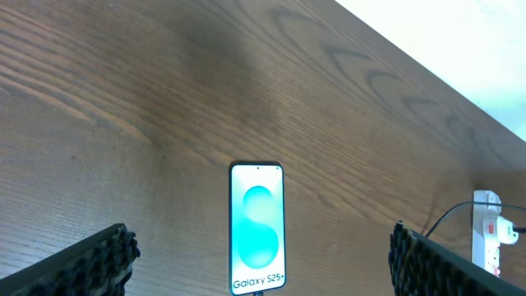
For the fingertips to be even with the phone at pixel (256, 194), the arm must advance 211 mm.
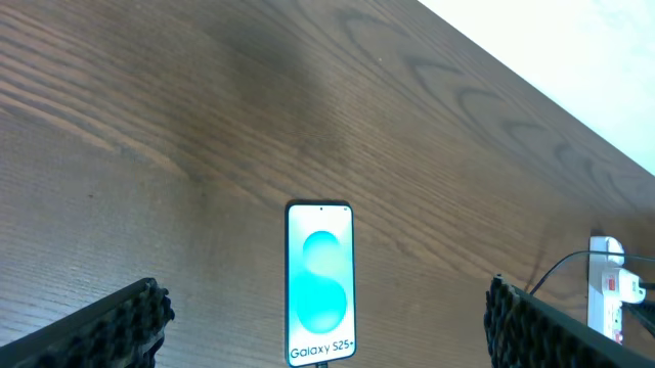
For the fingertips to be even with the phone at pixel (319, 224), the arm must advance 221 mm.
